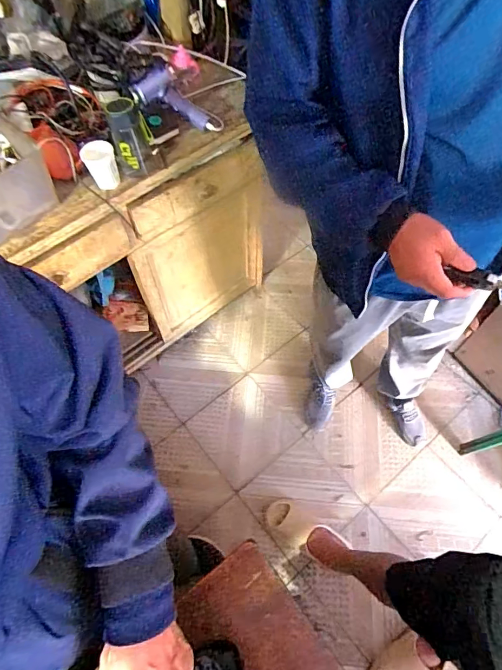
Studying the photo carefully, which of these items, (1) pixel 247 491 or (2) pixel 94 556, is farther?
(1) pixel 247 491

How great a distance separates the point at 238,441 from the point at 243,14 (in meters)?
1.32

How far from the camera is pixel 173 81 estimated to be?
1125 millimetres

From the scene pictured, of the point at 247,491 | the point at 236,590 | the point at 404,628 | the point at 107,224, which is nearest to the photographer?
the point at 236,590

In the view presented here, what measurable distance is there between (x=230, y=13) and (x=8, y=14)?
0.58 metres

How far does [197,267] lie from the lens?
57.49 inches

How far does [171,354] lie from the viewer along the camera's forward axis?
1727 mm

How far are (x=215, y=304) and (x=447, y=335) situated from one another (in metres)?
0.89

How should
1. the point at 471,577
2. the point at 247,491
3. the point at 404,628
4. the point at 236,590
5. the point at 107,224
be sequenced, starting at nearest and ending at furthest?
1. the point at 236,590
2. the point at 471,577
3. the point at 107,224
4. the point at 404,628
5. the point at 247,491

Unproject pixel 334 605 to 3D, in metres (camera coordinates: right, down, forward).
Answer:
(0.255, 0.825, 1.313)

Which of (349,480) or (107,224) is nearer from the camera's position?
(107,224)

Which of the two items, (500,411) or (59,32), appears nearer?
(59,32)

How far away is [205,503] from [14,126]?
1.20 meters

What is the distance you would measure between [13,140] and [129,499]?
891 mm

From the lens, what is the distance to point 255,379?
5.511 feet

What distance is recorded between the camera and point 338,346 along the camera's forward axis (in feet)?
3.65

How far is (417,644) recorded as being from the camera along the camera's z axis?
1.20 meters

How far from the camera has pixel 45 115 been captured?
1.02 meters

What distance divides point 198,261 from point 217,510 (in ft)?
2.73

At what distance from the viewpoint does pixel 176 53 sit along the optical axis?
3.740 ft

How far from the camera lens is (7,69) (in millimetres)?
1002

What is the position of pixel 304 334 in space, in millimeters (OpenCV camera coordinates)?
(218, -1, 1743)

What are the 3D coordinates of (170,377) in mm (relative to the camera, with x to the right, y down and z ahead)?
(-315, 166, 1686)
